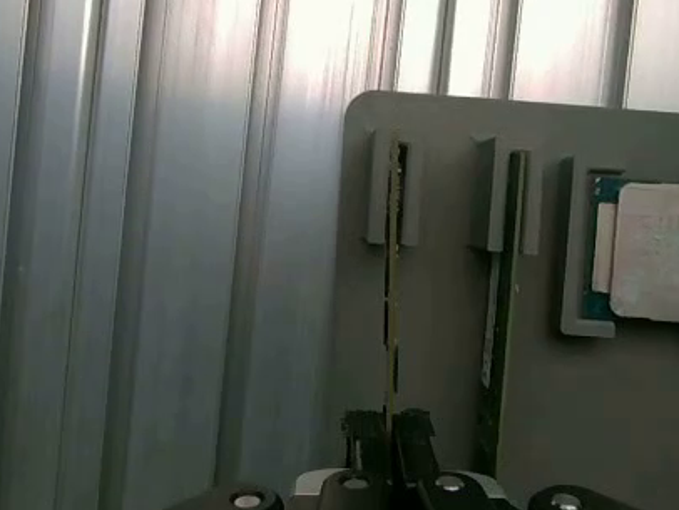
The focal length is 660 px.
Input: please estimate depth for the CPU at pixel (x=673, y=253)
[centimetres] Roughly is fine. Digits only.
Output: 21
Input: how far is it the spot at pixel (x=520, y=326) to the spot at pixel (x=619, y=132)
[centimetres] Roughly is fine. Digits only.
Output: 7
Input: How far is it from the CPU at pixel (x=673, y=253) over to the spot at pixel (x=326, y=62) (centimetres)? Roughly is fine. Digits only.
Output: 13
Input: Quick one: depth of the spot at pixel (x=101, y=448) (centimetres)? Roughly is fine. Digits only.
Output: 23
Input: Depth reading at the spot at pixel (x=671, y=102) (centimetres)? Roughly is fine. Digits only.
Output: 22
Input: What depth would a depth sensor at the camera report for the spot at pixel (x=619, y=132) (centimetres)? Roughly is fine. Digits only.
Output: 22
